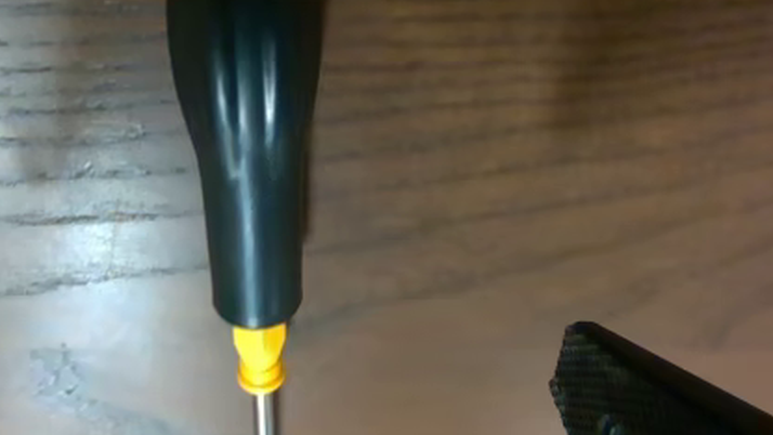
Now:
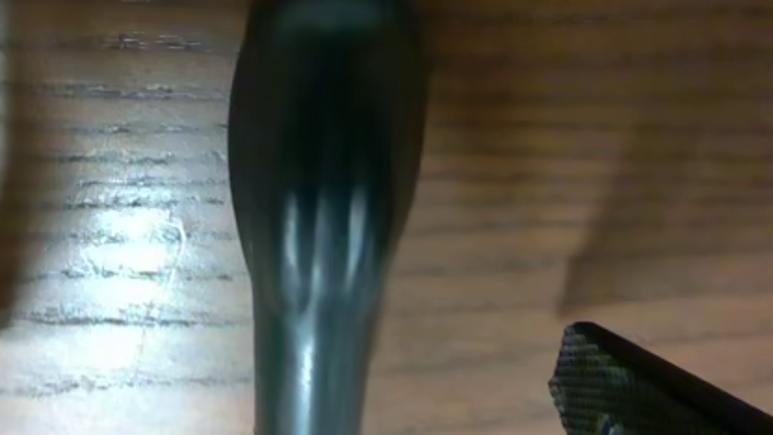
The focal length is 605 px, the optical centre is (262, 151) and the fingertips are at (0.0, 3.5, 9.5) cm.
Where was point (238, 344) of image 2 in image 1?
[196, 232]
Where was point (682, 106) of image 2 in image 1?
out of view
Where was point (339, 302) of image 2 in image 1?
[263, 152]
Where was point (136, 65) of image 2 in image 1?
out of view
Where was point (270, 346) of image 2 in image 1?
[214, 208]
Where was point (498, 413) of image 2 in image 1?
[425, 285]
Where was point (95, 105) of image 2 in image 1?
[61, 21]
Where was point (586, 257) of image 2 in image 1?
[478, 134]
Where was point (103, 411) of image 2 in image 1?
[84, 306]
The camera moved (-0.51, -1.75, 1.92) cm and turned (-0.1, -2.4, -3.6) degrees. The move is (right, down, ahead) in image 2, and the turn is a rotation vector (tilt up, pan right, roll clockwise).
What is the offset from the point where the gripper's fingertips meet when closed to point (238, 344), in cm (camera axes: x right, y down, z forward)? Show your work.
Match in image 1: (196, 232)
Lens distortion: small
Without the rotation = (196, 232) rotated by (0.1, 2.4, 3.6) degrees = (217, 227)
Disparity in y = 227 - 344 = -117 px
Pixels from centre = 227 - 151 = 76 px
Depth = (focal length · move down - pixels from centre · move ahead) / disparity = (605 · (-1.75) - 76 · 1.92) / (-117) = (-1058.75 - 145.92) / (-117) = -1204.67 / (-117) = 10.3 cm
Right of the camera = (x - centre x) · depth / focal length = (238 - 262) · 10.3 / 605 = -0.4 cm
Down from the camera = (y - centre y) · depth / focal length = (344 - 151) · 10.3 / 605 = 3.3 cm
Offset = (right, down, depth) - fingertips = (-0.4, 3.3, 10.3) - (0.0, 3.5, 9.5) = (-0.4, -0.2, 0.8) cm
If I closed now, would that point be between the fingertips? maybe
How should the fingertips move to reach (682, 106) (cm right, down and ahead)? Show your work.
Match in image 1: out of view, so can't triangulate
Depth by eye ≈ 8.3 cm
Right of the camera = (x - centre x) · depth / focal length = (682 - 262) · 8.3 / 605 = 5.8 cm
Down from the camera = (y - centre y) · depth / focal length = (106 - 151) · 8.3 / 605 = -0.6 cm
Offset = (right, down, depth) - fingertips = (5.8, -0.6, 8.3) - (0.0, 3.5, 9.5) = (5.8, -4.1, -1.2) cm
If I closed now, would that point be between the fingertips? no
